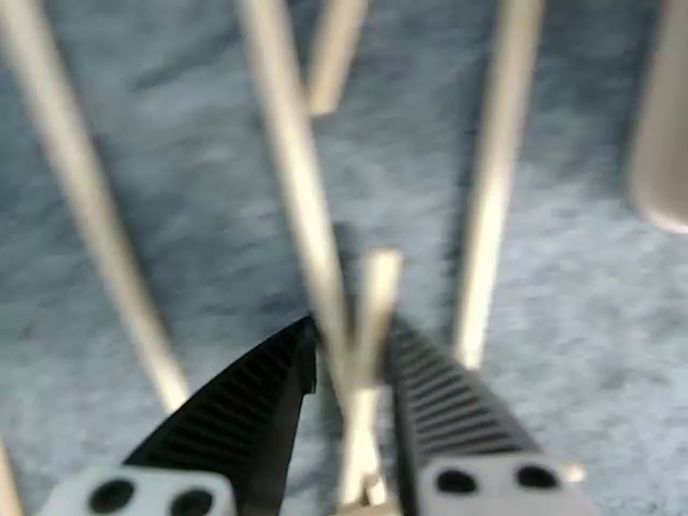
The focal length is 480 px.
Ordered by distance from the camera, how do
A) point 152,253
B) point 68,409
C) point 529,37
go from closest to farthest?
point 529,37, point 152,253, point 68,409

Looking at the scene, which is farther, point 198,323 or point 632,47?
point 198,323

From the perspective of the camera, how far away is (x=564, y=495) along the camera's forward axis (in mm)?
72

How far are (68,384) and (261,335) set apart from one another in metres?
0.055

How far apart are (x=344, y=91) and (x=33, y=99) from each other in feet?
0.197

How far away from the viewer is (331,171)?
0.103 metres

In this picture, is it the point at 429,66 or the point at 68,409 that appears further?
the point at 68,409

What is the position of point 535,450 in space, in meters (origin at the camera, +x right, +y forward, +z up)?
(0.032, 0.083, -0.033)

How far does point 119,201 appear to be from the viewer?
10.6cm

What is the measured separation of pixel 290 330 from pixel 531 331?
0.060 m

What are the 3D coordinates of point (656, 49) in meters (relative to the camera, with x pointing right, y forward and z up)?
(0.058, 0.090, 0.039)

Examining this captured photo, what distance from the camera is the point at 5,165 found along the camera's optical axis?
10.1 centimetres

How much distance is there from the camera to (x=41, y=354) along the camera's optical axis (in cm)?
12.6

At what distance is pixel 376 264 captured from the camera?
113 mm

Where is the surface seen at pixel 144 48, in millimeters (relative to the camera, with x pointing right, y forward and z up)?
(-37, 91, 39)

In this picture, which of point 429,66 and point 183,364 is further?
point 183,364

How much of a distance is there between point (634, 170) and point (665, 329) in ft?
0.151

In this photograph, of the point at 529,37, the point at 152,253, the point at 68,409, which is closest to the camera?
the point at 529,37

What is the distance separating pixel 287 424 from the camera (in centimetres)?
10.6

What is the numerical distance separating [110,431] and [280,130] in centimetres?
10.2

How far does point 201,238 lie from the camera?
110 mm

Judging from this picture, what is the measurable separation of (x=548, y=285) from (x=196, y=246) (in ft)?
0.273

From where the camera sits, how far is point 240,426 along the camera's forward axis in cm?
9.3
